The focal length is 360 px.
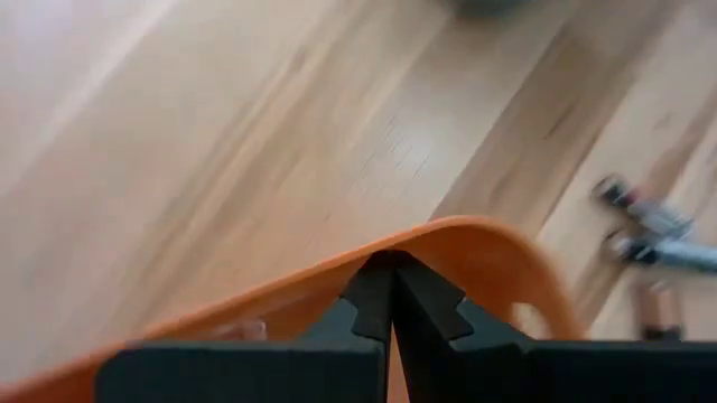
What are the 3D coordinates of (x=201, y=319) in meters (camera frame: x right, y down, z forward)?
(-0.060, 0.043, 0.136)

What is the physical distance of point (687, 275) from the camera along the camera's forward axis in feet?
0.553

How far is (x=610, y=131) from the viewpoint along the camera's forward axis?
166 mm

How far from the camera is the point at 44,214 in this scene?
0.434ft

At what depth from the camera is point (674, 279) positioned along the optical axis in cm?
16.8

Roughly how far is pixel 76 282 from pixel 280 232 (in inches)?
3.01

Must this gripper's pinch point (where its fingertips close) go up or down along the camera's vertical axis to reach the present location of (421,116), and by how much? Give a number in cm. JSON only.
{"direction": "up", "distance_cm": 5.6}

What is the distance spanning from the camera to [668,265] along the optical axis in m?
0.167

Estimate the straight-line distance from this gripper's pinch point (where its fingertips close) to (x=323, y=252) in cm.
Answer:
4.4

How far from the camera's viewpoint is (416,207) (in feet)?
0.498

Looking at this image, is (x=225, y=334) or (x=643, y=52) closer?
(x=225, y=334)

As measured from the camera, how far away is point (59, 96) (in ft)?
0.442

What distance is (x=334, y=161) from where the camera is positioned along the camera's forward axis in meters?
0.148

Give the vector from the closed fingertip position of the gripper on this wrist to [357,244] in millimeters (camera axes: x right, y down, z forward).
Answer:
(-11, -3, 38)

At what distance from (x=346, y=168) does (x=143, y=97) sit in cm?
8.3

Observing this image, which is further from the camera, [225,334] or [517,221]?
[517,221]

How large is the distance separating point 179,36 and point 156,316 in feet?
0.357

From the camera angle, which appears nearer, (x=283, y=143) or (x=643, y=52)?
(x=283, y=143)

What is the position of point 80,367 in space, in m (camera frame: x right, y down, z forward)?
(-0.102, 0.059, 0.130)

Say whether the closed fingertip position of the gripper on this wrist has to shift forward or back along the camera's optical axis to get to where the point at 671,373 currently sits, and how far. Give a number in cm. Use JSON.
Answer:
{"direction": "back", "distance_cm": 7.4}

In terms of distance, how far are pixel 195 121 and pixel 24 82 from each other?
62mm

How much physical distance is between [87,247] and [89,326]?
29mm

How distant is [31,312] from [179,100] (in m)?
0.094

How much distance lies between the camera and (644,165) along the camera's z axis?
16.8 cm

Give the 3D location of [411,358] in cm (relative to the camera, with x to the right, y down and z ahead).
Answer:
(1.1, 3.4, 8.0)
